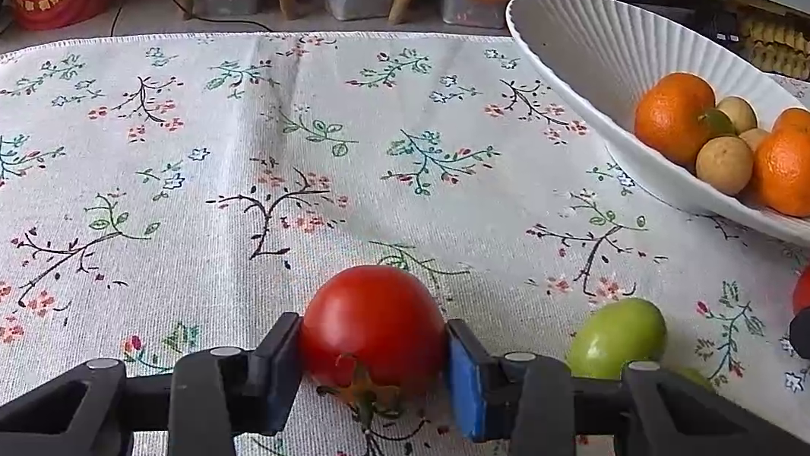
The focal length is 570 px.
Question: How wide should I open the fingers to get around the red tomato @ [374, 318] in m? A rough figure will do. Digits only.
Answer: 0.04

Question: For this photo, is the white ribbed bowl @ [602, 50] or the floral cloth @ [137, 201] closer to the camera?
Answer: floral cloth

